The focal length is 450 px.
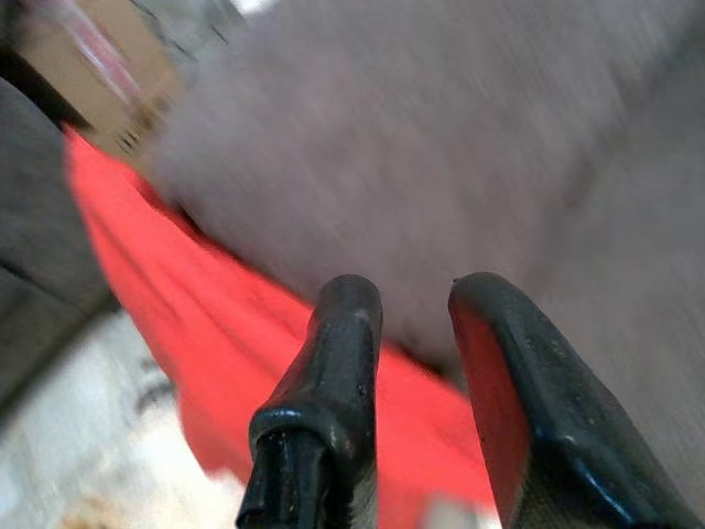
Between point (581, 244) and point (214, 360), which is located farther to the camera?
point (581, 244)

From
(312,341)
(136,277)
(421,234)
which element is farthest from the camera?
(136,277)

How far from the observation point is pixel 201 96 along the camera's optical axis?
0.29 metres

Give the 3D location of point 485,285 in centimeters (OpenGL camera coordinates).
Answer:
(2.6, -0.5, -8.8)

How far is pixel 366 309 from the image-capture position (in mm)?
85

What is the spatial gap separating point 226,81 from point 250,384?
187mm

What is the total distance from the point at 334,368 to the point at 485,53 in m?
0.26

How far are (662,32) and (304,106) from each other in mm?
351

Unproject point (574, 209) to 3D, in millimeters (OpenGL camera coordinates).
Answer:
(165, 37, -329)

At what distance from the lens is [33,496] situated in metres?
0.77

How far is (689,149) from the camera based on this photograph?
32.6cm

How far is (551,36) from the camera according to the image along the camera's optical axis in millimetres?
289

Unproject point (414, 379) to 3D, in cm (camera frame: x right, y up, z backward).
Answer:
(3.3, -6.3, -23.3)

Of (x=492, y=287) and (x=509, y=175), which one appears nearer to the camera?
(x=492, y=287)

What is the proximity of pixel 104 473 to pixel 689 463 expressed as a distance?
2.754ft

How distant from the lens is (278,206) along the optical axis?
252mm

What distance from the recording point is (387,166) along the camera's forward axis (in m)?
0.24

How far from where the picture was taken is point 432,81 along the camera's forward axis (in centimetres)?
25.8

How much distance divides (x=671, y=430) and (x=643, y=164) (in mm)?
186

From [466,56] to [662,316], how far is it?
20.5 cm

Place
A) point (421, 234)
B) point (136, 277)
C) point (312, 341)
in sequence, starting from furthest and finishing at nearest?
point (136, 277)
point (421, 234)
point (312, 341)

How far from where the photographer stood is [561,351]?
67mm

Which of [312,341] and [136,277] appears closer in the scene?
[312,341]
